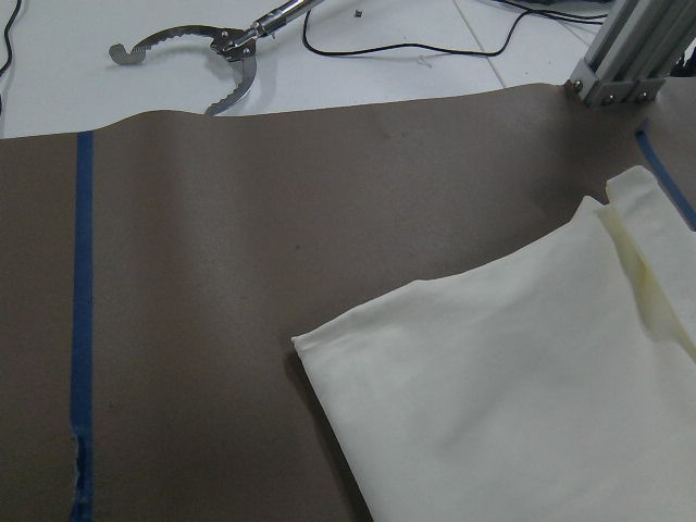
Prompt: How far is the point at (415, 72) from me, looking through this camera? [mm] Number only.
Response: 575

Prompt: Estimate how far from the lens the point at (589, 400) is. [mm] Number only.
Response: 275

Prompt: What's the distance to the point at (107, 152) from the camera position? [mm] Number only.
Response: 332

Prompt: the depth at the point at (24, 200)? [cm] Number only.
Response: 30.5

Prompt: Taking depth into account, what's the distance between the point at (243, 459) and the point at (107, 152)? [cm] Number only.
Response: 21.8

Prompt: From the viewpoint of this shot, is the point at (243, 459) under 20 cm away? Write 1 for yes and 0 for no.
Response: 0

